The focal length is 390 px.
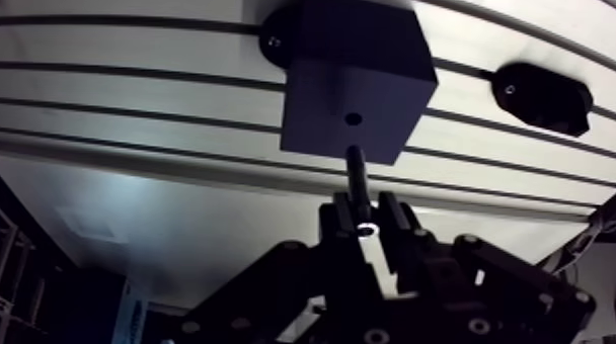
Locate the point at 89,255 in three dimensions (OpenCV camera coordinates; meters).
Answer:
(-0.379, 0.147, 0.589)

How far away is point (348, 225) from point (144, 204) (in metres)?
0.346

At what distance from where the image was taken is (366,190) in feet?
0.588

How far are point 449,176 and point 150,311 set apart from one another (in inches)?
29.80

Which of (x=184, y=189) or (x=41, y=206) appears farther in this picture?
(x=41, y=206)

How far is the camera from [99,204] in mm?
432

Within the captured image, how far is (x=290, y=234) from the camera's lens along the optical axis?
0.467 m

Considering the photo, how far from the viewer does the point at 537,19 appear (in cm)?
21.9

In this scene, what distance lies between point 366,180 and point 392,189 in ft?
0.730

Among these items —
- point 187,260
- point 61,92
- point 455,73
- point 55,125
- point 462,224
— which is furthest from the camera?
point 187,260

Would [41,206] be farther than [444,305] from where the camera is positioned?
Yes

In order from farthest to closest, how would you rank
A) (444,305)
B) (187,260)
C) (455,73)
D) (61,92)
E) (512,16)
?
(187,260)
(61,92)
(455,73)
(512,16)
(444,305)

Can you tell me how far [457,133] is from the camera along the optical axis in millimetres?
322

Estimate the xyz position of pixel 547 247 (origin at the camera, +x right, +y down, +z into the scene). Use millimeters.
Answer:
(355, 112, 489)

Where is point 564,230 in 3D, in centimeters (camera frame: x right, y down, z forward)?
(35.3, 8.0, 44.4)

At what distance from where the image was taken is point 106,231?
0.497m

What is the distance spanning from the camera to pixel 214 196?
1.313ft

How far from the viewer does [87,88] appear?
11.38 inches

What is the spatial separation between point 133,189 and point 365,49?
313 mm

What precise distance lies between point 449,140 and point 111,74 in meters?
0.293

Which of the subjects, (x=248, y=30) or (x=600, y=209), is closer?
(x=248, y=30)

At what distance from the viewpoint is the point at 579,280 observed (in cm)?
226.4

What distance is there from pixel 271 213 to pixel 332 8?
264 mm
